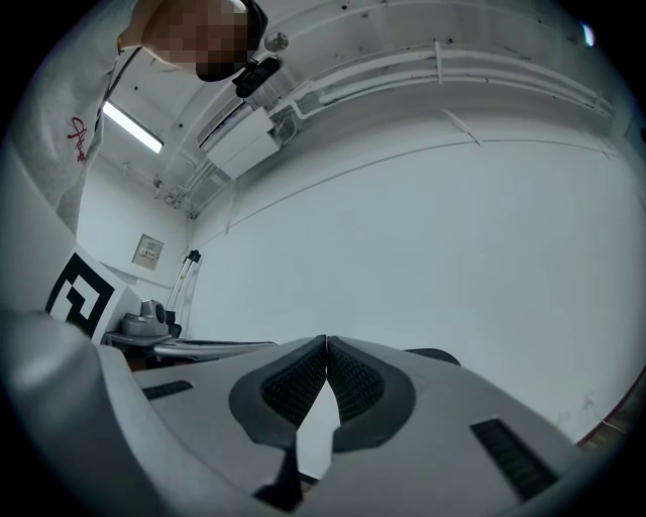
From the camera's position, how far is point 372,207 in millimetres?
793

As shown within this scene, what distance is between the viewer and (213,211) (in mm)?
2080

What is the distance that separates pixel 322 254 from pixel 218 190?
2.310 meters

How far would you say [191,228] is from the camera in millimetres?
2434

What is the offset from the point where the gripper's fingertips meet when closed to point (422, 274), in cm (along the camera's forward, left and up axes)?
(46.3, -41.3, -0.9)

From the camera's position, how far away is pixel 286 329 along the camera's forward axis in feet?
2.501

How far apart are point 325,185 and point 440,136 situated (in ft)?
3.025

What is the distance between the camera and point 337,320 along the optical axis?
26.11 inches

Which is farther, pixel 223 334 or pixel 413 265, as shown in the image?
pixel 223 334

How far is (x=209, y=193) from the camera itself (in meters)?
2.087

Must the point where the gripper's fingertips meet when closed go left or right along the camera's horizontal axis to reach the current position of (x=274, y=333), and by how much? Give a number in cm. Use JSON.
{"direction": "left", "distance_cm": 27.8}

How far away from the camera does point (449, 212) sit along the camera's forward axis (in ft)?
1.934

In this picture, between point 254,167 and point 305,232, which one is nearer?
point 305,232

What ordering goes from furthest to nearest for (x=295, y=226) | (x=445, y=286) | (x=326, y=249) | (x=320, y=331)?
(x=295, y=226)
(x=326, y=249)
(x=320, y=331)
(x=445, y=286)

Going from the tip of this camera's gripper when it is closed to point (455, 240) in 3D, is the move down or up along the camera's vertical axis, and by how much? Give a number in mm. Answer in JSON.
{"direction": "up", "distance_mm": 133}

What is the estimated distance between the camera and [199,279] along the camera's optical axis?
1.521 meters

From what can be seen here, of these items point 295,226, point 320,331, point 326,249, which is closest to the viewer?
point 320,331

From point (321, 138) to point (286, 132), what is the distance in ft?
1.355

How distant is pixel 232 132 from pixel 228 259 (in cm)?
128.3

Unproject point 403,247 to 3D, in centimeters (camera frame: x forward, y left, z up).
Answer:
(64.4, -35.6, 5.1)

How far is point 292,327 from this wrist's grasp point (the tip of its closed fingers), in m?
0.732

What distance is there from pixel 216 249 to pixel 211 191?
131.8 cm

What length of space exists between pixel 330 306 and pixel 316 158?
1.290m

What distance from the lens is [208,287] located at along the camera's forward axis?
133.3cm

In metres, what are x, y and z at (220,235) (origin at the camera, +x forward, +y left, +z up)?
(1.580, 1.223, 0.275)

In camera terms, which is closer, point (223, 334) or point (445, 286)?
point (445, 286)

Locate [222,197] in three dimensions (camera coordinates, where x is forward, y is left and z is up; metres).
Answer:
(2.046, 1.608, 0.974)
